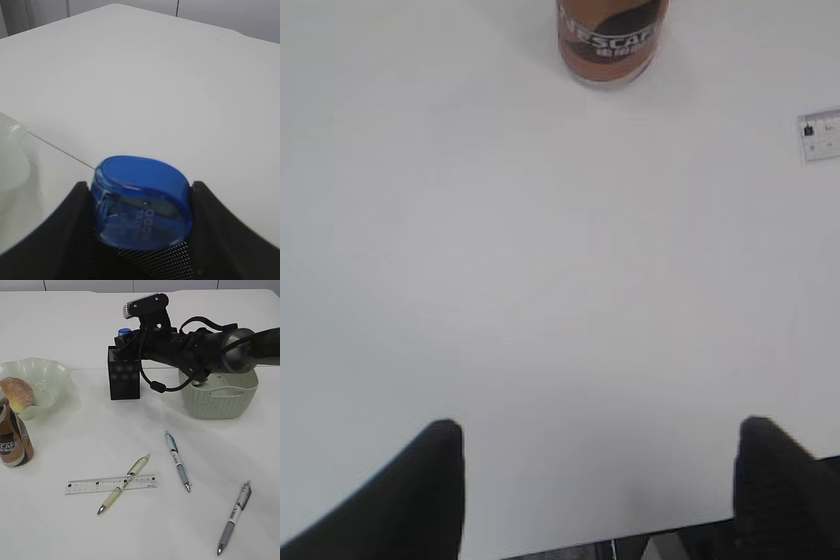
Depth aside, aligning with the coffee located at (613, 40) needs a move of 0.8 cm right and 7.5 cm up.
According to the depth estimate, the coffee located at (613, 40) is 32.5 cm from the camera.
